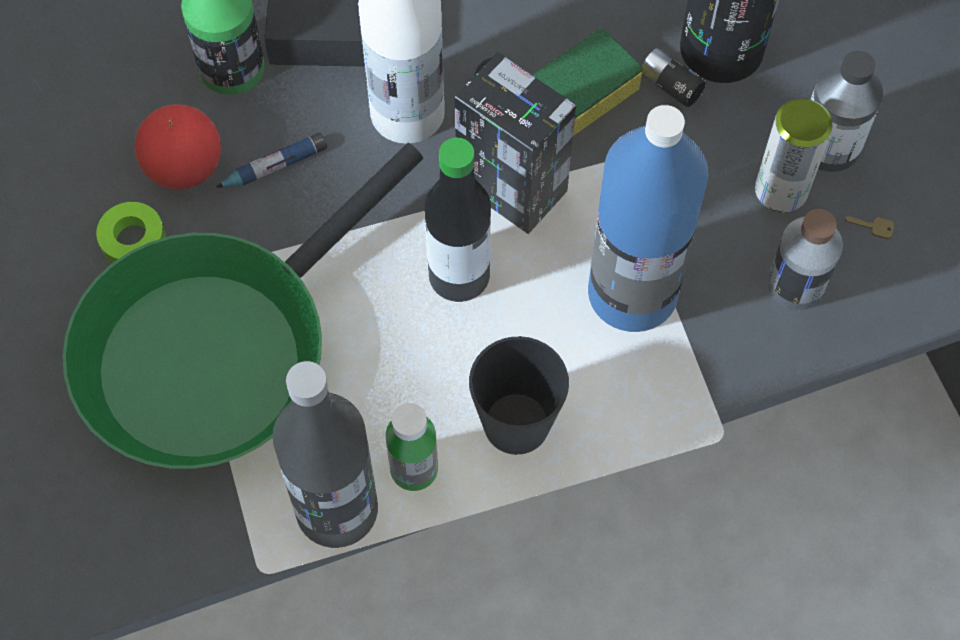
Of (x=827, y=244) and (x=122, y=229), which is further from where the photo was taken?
(x=122, y=229)

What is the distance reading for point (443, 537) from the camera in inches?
85.37

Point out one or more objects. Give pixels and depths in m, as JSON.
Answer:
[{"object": "sponge", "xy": [593, 76], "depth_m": 1.679}, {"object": "marker", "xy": [276, 161], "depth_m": 1.662}]

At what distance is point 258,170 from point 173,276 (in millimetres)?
138

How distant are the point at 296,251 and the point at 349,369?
0.12m

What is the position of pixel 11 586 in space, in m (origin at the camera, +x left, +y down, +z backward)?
(0.420, 0.239, -1.495)

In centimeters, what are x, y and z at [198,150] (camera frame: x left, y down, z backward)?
(27.2, -16.4, -161.1)

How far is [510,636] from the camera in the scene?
2.11m

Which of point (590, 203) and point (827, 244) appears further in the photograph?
point (590, 203)

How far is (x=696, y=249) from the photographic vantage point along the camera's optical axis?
5.379 feet

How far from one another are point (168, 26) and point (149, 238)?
0.26 m

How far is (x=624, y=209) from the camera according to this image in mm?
1401

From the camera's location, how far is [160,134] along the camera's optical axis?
1606mm

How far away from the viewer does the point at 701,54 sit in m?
1.69

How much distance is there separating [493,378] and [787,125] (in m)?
0.36

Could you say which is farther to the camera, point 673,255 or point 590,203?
point 590,203

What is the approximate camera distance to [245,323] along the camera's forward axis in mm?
1600

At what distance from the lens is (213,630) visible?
2.12 m
